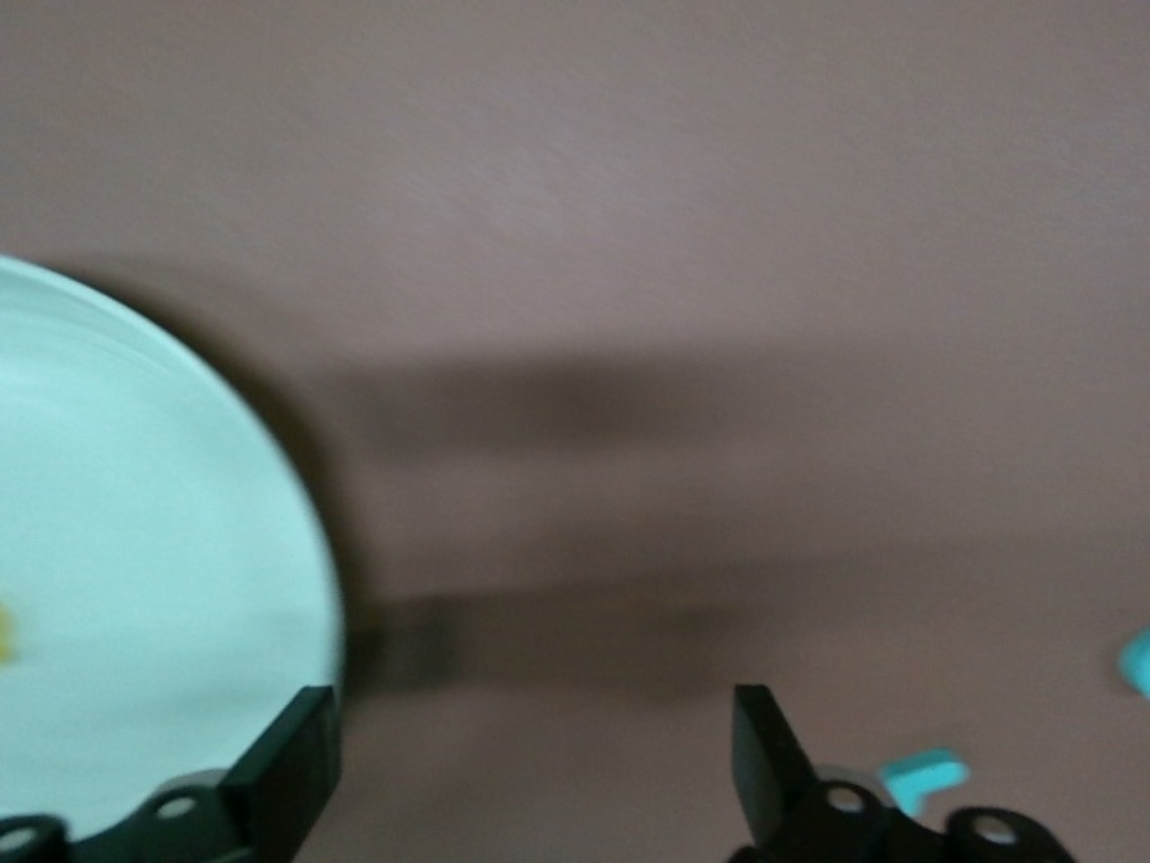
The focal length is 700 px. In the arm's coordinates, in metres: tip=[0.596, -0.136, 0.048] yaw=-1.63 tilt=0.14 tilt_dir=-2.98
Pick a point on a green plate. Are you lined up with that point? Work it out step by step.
Green plate: pixel (144, 594)
Spot straight below the gripper: (542, 592)
Offset right in the picture ≈ -0.122 m
Offset up in the picture ≈ 0.007 m
Picture right, in the arm's axes = (cos(yaw), sin(yaw)) = (cos(-1.63), sin(-1.63)) = (-0.059, -0.998)
Picture up, in the arm's axes = (-sin(yaw), cos(yaw)) = (0.998, -0.059)
Move = offset right · picture right + offset up · picture up = -0.122 · (-0.059, -0.998) + 0.007 · (0.998, -0.059) = (0.014, 0.121) m
New position = tip + move = (0.596, -0.136) + (0.014, 0.121) = (0.610, -0.015) m
Length of the move = √(0.014² + 0.121²) = 0.122 m
Lined up (within 0.02 m)? 0.122 ≥ 0.02, so no
